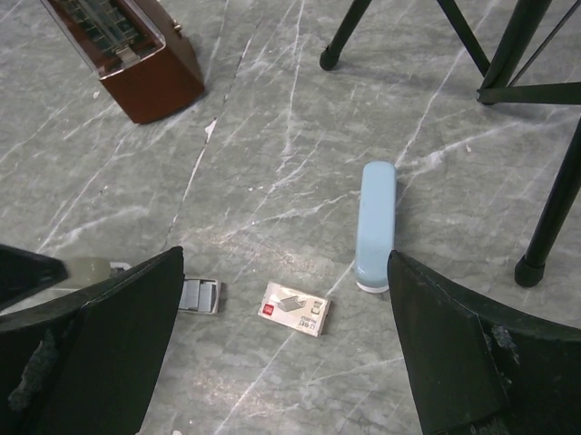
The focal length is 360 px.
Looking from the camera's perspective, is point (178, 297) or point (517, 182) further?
point (517, 182)

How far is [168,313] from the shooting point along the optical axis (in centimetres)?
13.2

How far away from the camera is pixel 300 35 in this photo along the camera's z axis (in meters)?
0.40

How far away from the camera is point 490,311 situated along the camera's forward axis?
0.08 meters

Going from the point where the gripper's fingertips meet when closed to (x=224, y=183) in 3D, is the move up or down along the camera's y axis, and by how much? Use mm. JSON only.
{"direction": "up", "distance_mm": 51}

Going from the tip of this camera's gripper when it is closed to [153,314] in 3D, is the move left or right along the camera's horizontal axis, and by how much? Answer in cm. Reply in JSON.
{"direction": "left", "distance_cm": 4.2}

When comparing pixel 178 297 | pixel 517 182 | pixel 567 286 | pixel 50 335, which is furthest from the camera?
pixel 517 182

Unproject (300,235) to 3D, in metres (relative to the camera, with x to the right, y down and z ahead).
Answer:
(0.004, 0.018, 0.332)

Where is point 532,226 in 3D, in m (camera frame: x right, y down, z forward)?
(0.193, 0.009, 0.291)

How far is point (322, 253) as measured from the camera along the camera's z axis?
1.059ft

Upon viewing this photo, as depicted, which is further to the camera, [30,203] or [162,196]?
[30,203]

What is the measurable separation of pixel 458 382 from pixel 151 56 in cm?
37.3

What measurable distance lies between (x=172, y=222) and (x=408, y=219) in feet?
0.76

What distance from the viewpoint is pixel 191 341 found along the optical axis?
1.066 feet

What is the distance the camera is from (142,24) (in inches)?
13.09

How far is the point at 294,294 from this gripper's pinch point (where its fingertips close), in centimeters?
15.9

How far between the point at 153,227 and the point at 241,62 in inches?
8.24

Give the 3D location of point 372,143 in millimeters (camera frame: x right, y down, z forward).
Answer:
(73, -69, 343)

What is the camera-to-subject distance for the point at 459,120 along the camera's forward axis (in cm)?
33.1

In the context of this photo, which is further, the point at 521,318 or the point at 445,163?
the point at 445,163

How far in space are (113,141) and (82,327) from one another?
393 mm

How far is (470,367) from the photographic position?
0.258 ft

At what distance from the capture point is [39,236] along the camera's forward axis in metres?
0.40

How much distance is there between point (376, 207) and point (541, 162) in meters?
0.15

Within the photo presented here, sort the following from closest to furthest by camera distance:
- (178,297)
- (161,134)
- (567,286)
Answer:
(178,297), (567,286), (161,134)

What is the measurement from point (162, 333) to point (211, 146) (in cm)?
28.6

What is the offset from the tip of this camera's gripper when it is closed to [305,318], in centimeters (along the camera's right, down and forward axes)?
(1.2, 6.6, 14.3)
